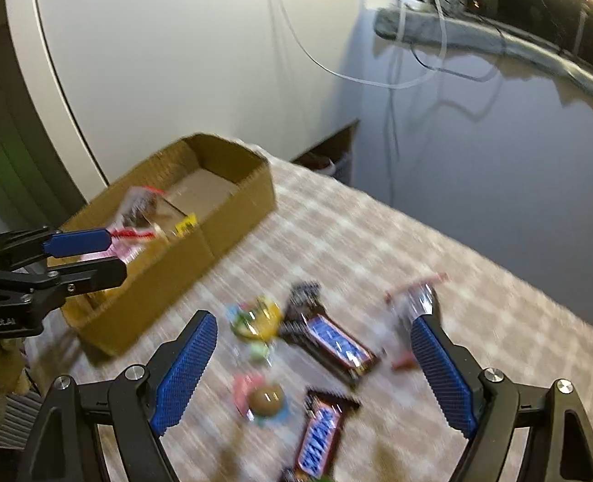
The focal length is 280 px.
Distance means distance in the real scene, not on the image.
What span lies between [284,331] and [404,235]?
0.520 ft

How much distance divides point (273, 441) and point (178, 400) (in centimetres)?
13.7

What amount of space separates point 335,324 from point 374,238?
0.365 ft

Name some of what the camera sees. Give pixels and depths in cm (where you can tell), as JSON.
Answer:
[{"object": "clear red-edged bag", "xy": [410, 303]}, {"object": "checked cloth", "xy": [469, 271], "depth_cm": 24.1}, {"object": "yellow-green candy", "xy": [258, 317], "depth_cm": 22.3}, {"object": "round brown sweet", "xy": [266, 400], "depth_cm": 18.1}]

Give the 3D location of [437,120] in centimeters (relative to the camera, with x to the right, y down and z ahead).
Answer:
(32.7, -28.5, 55.7)

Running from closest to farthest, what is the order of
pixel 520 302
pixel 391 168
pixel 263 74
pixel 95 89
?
pixel 520 302
pixel 95 89
pixel 263 74
pixel 391 168

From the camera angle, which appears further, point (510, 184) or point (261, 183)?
point (510, 184)

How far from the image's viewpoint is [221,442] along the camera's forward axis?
6.62 inches

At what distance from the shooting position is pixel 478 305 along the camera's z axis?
0.217 m

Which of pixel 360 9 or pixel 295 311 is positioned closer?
pixel 295 311

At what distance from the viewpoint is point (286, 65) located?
1.499ft

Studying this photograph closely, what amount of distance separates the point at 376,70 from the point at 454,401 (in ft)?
2.336

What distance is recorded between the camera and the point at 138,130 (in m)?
0.331

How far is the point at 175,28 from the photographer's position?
0.278 m

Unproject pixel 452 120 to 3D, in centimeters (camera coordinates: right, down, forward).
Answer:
(35.2, -27.7, 52.7)

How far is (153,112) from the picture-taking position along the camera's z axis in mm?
334

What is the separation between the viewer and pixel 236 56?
1.238 feet

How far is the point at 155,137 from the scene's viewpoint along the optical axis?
0.359 m
